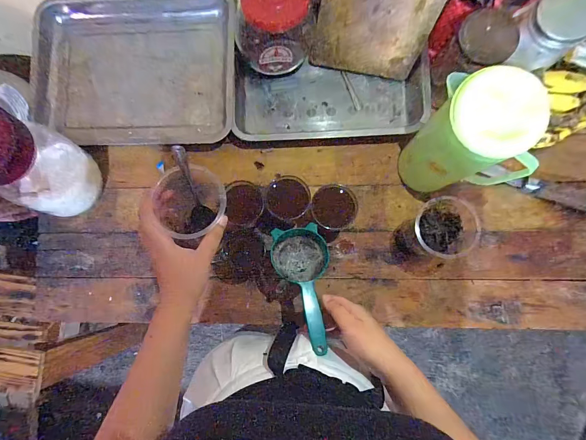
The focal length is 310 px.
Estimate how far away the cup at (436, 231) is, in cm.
49.3
